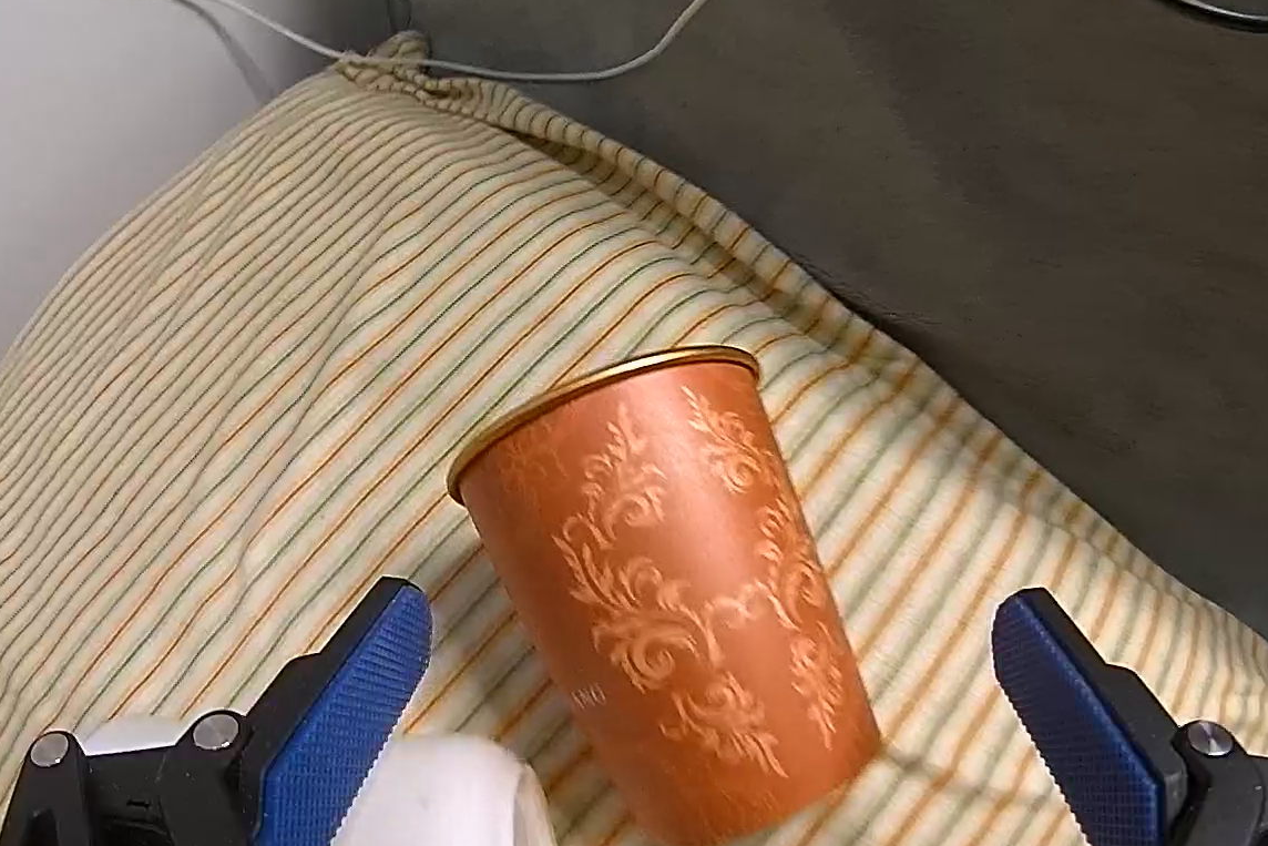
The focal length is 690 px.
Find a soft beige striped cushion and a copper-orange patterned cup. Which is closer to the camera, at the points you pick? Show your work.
Soft beige striped cushion: at (218, 432), depth ~ 18.0 cm
Copper-orange patterned cup: at (632, 502), depth ~ 11.0 cm
Compare the depths: 11.0 < 18.0
Closer: copper-orange patterned cup
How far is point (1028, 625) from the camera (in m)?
0.093
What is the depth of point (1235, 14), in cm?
10.2
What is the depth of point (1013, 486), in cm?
19.4
